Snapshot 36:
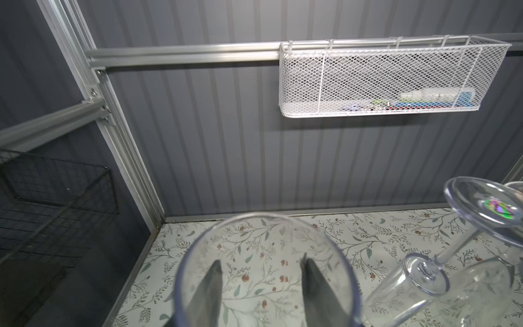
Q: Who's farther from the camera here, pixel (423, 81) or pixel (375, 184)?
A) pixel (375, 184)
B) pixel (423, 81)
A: A) pixel (375, 184)
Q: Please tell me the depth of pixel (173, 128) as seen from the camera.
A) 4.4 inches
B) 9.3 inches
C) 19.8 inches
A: C) 19.8 inches
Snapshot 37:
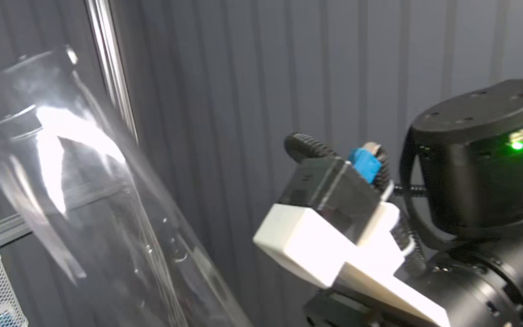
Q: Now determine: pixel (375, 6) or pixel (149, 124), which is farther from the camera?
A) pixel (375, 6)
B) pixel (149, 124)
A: B) pixel (149, 124)
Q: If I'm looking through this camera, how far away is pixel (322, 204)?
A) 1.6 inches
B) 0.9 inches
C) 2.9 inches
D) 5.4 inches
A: D) 5.4 inches
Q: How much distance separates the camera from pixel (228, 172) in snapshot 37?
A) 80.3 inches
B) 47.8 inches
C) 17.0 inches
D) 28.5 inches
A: D) 28.5 inches
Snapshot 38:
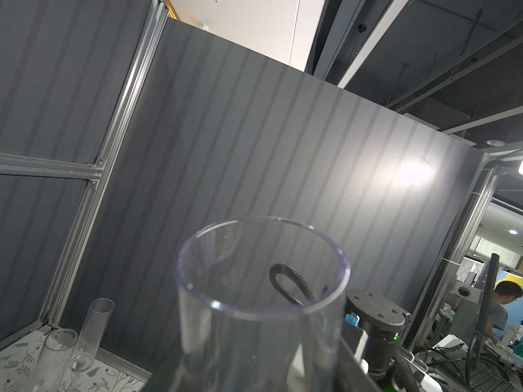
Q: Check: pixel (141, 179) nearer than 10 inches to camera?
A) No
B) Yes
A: A) No
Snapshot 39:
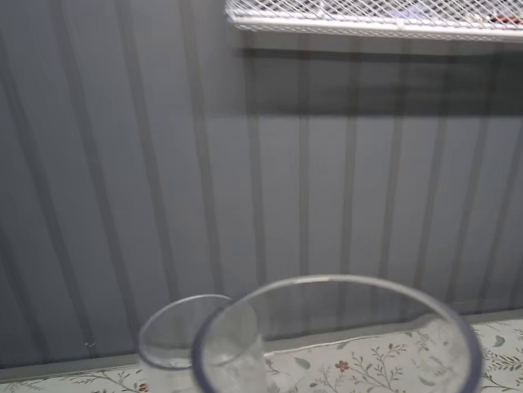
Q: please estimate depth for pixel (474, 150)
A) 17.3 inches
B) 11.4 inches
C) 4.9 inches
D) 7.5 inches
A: A) 17.3 inches
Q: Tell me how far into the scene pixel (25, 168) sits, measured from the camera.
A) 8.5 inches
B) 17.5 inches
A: B) 17.5 inches
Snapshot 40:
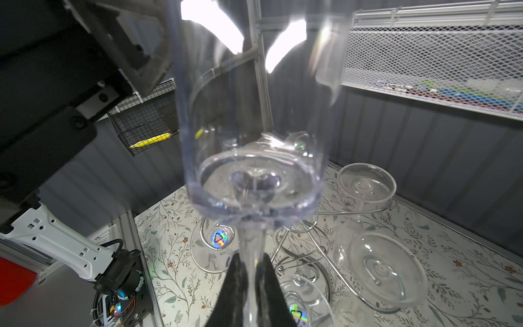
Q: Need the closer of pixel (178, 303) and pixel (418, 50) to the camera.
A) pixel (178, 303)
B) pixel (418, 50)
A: B) pixel (418, 50)
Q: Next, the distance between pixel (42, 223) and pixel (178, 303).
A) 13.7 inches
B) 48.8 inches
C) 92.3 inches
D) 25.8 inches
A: A) 13.7 inches
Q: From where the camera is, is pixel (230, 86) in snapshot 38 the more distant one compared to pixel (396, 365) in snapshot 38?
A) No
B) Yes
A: B) Yes
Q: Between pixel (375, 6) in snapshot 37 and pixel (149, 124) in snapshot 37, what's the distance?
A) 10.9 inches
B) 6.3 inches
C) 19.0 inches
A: C) 19.0 inches
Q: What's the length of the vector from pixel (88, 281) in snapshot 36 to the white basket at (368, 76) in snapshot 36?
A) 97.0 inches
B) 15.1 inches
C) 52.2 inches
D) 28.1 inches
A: D) 28.1 inches
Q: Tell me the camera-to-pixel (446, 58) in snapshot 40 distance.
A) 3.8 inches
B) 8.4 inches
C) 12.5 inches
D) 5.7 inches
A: C) 12.5 inches
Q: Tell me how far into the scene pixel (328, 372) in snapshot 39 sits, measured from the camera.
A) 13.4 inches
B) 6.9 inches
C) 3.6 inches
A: C) 3.6 inches
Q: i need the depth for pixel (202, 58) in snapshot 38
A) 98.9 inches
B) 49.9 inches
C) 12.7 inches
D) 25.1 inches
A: D) 25.1 inches
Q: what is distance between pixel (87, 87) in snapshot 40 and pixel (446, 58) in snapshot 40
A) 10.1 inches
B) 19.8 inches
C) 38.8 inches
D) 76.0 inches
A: B) 19.8 inches
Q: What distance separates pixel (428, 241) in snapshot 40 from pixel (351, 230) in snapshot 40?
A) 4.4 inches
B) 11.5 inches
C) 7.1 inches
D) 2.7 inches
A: C) 7.1 inches
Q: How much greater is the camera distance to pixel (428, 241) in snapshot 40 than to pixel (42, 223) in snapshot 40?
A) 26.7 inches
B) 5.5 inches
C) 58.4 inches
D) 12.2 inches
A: B) 5.5 inches
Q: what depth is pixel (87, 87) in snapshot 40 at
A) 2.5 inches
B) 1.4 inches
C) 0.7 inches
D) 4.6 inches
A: D) 4.6 inches
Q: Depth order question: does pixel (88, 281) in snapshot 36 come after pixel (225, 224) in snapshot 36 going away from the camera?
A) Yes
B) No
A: A) Yes
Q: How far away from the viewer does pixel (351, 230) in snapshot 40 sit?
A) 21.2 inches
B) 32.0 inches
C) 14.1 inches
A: A) 21.2 inches
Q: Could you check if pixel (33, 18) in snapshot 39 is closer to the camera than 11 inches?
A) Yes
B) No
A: B) No
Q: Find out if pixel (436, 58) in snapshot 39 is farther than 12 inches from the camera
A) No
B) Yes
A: B) Yes
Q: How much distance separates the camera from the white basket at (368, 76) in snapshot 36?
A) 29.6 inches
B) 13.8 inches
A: B) 13.8 inches
